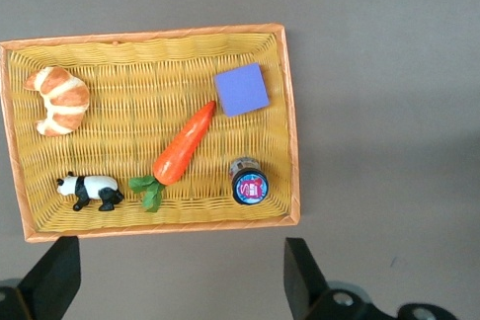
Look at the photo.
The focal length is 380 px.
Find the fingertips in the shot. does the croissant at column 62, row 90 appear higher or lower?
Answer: higher
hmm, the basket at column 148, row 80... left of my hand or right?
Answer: left
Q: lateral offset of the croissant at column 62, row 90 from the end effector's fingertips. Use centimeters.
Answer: 18.9 to the left
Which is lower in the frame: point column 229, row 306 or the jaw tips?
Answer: point column 229, row 306
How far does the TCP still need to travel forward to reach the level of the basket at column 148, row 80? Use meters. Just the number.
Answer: 0.425
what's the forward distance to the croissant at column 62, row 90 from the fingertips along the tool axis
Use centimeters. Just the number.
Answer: 37.4
